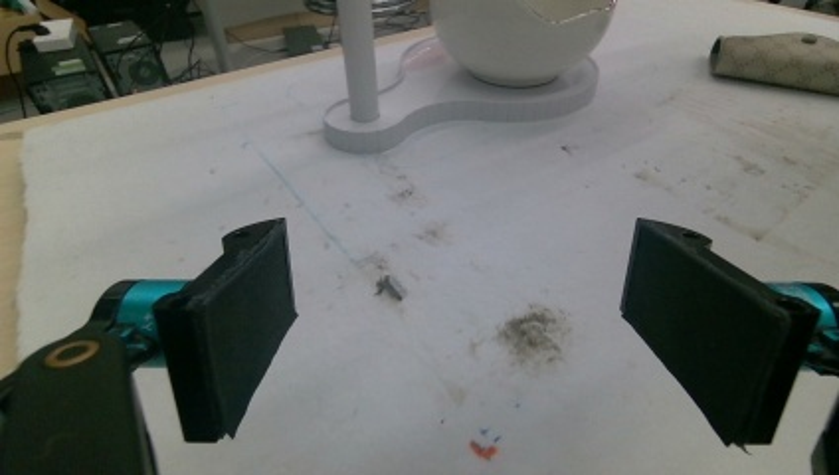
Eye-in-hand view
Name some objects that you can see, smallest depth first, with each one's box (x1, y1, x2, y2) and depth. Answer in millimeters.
1. small gray debris piece: [376, 275, 408, 301], 202 mm
2. white ceramic bowl: [431, 0, 615, 87], 293 mm
3. white plastic stand: [325, 38, 598, 154], 336 mm
4. black computer tower: [20, 38, 111, 113], 1127 mm
5. white power adapter: [32, 20, 77, 53], 1260 mm
6. black computer tower: [89, 22, 170, 95], 1350 mm

